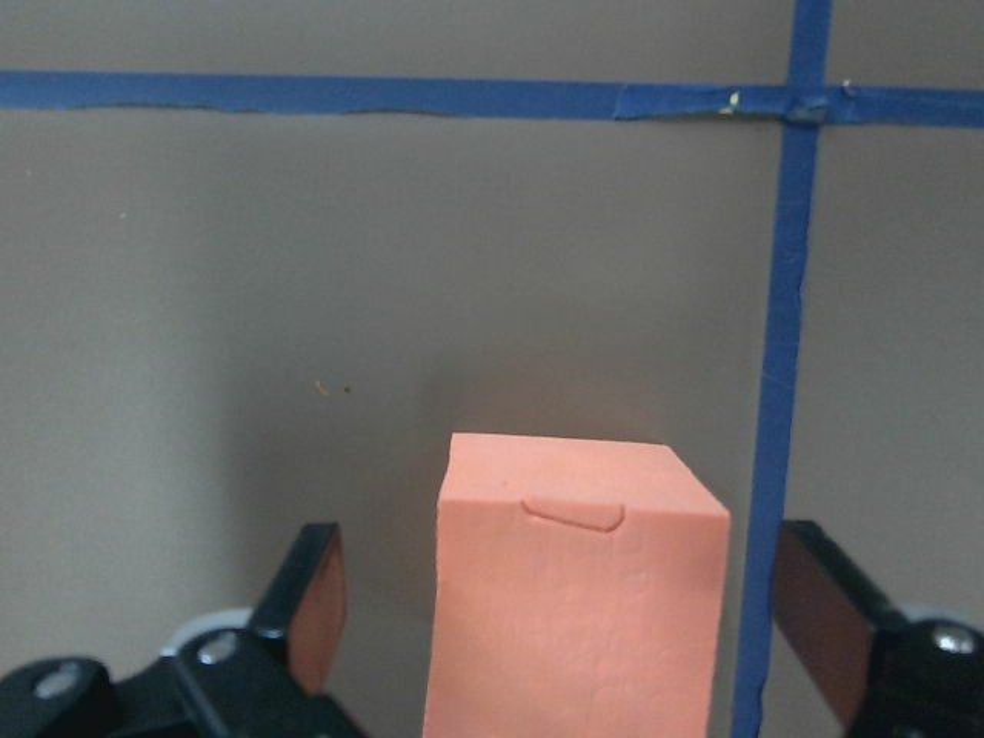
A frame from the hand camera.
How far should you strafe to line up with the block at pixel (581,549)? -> right by 0.4 centimetres
